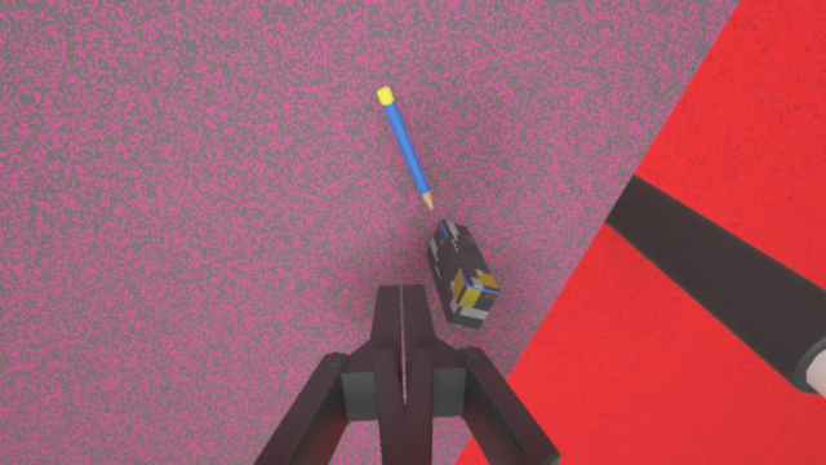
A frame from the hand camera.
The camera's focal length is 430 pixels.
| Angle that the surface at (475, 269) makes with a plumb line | 0 degrees |
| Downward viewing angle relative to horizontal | 60 degrees |
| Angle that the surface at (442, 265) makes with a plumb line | 0 degrees |
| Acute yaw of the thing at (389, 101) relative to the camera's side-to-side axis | 69 degrees |
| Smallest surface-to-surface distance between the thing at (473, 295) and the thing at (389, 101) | 7 mm |
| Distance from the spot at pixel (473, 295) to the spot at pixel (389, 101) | 117 mm |
